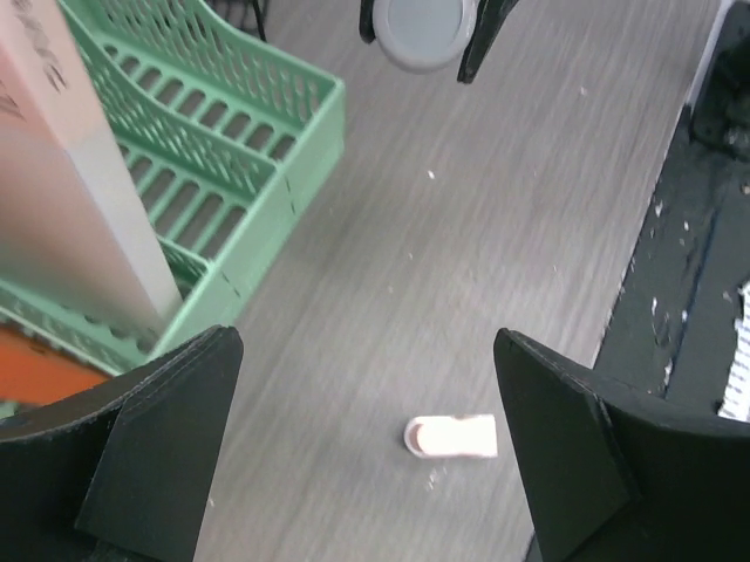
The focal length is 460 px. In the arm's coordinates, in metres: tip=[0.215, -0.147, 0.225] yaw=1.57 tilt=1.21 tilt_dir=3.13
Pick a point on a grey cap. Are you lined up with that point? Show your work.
Grey cap: pixel (423, 34)
Where the gripper would land if lowered straight down: (355, 397)
Error right in the image ≈ 0.016 m
Error up in the image ≈ 0.087 m
Image right, in the arm's axes = (cos(yaw), sin(yaw)) = (cos(1.57), sin(1.57)) = (0.001, 1.000)
Image up, in the arm's axes = (-sin(yaw), cos(yaw)) = (-1.000, 0.001)
Move = error right × image right + error up × image up = 0.016 × (0.001, 1.000) + 0.087 × (-1.000, 0.001) = (-0.087, 0.016) m
New position = tip + move = (0.215, -0.147) + (-0.087, 0.016) = (0.128, -0.131) m
Distance to move = √((-0.087)² + 0.016²) = 0.088 m
Lined up (within 0.02 m)? 0.088 ≥ 0.02, so no
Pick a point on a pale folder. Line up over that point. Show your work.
Pale folder: pixel (79, 245)
Where the gripper would land if lowered straight down: (355, 397)
Error right in the image ≈ -0.140 m
Error up in the image ≈ 0.059 m
Image right, in the arm's axes = (cos(yaw), sin(yaw)) = (cos(1.57), sin(1.57)) = (0.001, 1.000)
Image up, in the arm's axes = (-sin(yaw), cos(yaw)) = (-1.000, 0.001)
Move = error right × image right + error up × image up = -0.140 × (0.001, 1.000) + 0.059 × (-1.000, 0.001) = (-0.059, -0.140) m
New position = tip + move = (0.215, -0.147) + (-0.059, -0.140) = (0.156, -0.287) m
Distance to move = √((-0.059)² + (-0.140)²) = 0.152 m
Lined up before the move (within 0.02 m)? 0.152 ≥ 0.02, so no
